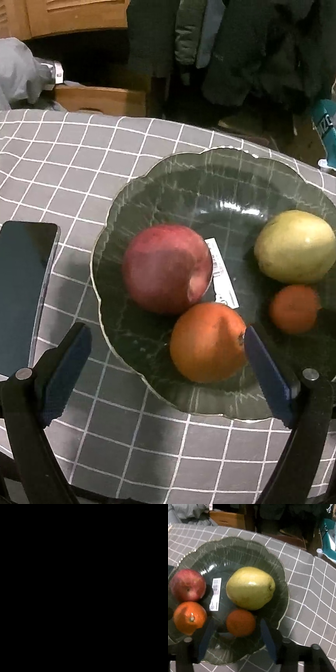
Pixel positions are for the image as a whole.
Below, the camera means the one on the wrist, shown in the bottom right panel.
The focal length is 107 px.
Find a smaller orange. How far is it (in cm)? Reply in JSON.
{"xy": [240, 622], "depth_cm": 15.2}
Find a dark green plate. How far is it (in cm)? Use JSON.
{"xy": [241, 542], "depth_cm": 20.5}
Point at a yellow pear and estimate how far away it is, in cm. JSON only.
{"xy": [250, 588], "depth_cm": 14.6}
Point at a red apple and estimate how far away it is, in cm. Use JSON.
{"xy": [187, 585], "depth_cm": 17.4}
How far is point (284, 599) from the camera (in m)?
0.14
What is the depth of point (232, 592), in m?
0.16
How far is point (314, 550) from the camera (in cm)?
35.9
